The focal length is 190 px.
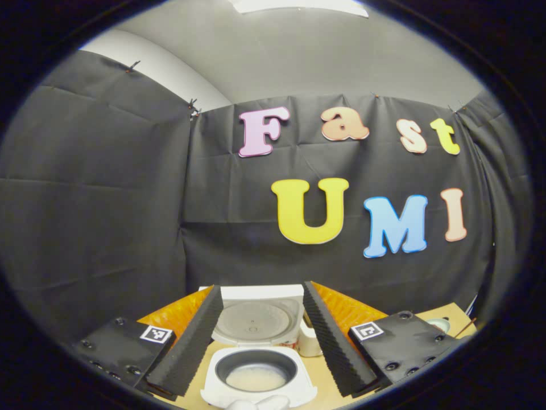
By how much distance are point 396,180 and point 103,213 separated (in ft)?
4.345

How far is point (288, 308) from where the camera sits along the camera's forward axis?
0.365 m

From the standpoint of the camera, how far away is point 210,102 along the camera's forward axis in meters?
2.227

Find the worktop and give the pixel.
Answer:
[328, 393]

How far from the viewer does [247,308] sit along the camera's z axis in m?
0.359

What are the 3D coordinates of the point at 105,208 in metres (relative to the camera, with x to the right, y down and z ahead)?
(-0.663, 0.015, 0.493)

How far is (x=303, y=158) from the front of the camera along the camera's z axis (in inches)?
34.99

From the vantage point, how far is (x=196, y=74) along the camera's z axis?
6.029ft

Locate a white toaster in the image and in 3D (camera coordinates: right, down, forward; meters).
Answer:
(308, 341), at (0.129, 0.506, 0.429)

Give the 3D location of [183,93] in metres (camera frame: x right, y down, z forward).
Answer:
(-1.071, -1.584, 1.637)

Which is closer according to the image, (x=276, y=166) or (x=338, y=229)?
(x=338, y=229)

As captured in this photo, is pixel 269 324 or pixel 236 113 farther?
pixel 236 113

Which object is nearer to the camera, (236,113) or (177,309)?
(177,309)

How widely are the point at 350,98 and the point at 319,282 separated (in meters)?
1.181

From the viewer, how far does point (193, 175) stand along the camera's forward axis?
1013 millimetres

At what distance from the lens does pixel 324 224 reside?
0.812 m

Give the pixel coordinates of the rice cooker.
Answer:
(260,378)

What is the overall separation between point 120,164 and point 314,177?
2.992ft

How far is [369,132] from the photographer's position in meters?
0.804

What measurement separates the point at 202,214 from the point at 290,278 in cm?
60.1
